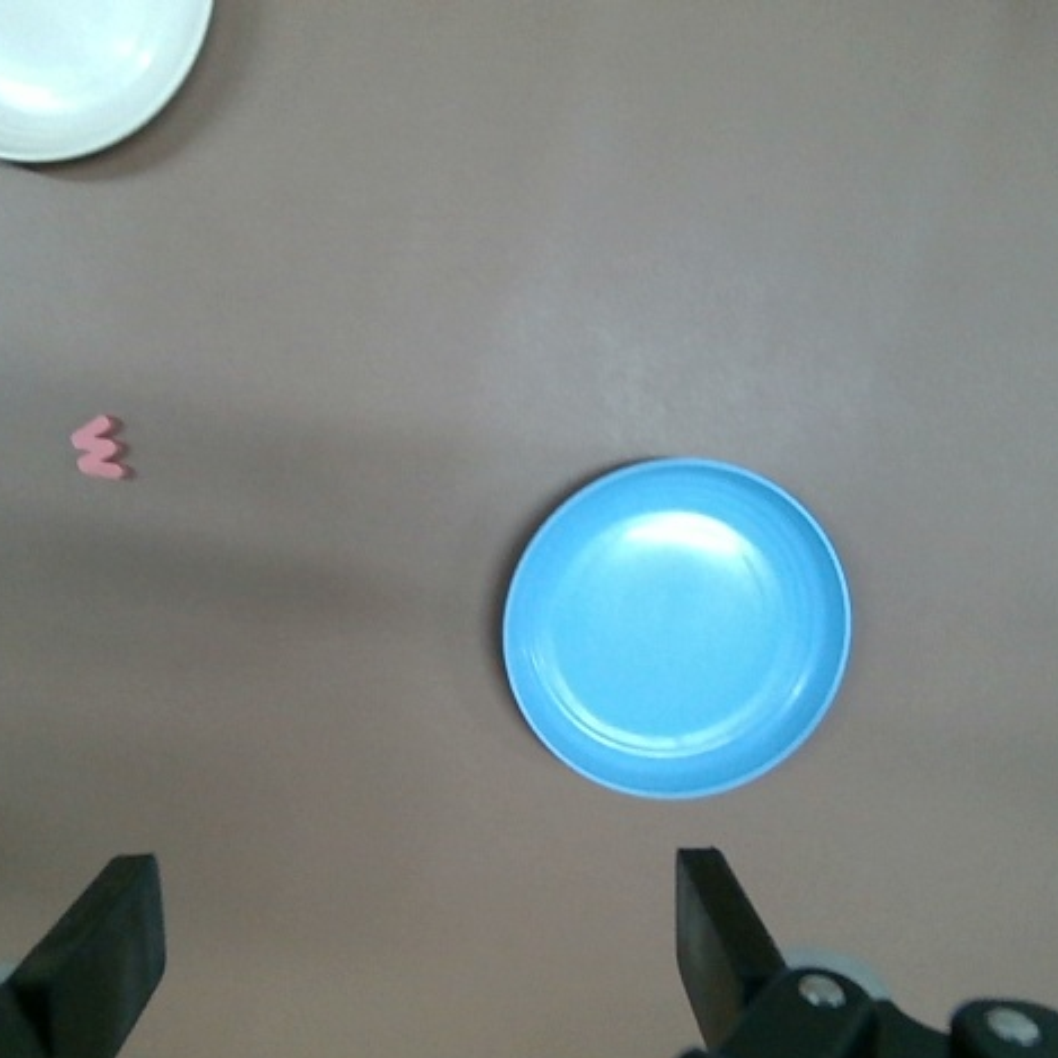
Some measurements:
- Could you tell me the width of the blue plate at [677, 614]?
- Looks like 19.7 centimeters.
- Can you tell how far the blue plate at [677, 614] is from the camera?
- The blue plate at [677, 614] sits about 51.0 centimeters away.
